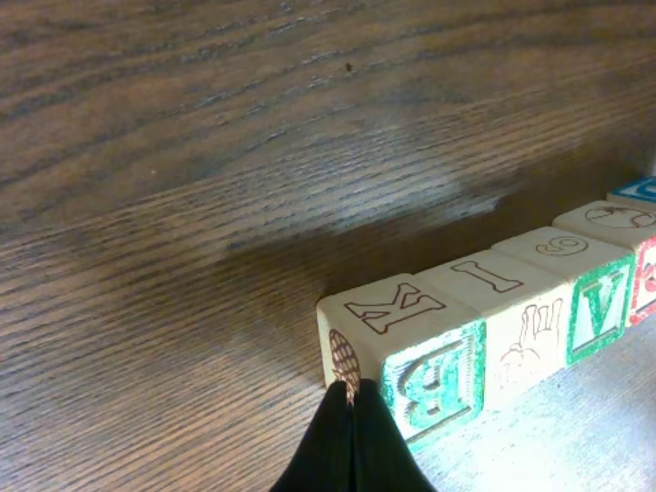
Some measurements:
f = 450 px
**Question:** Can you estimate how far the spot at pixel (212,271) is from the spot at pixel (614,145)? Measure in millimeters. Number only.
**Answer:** 146

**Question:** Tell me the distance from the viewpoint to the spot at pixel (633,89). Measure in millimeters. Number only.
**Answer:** 150

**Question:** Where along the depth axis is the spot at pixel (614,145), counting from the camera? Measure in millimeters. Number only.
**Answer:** 154

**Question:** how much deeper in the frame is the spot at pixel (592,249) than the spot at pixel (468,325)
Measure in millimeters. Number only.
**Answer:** 27

